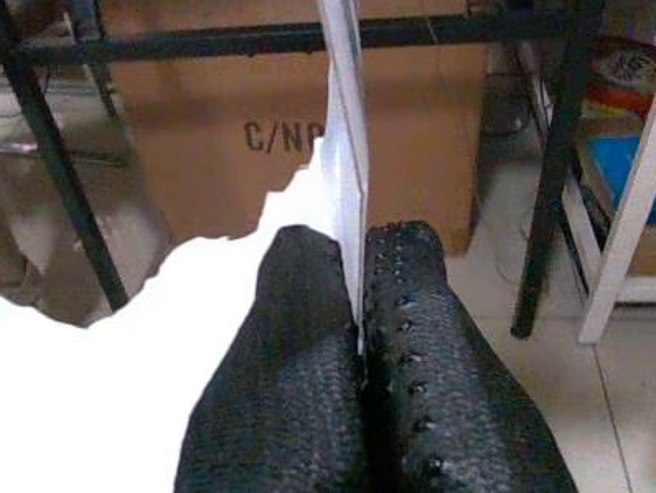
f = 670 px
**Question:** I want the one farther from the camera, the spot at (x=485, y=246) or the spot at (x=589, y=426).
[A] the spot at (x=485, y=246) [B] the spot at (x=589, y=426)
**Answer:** A

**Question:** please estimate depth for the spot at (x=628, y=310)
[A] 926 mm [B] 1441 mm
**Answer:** A

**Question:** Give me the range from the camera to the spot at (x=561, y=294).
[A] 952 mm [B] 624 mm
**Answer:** A

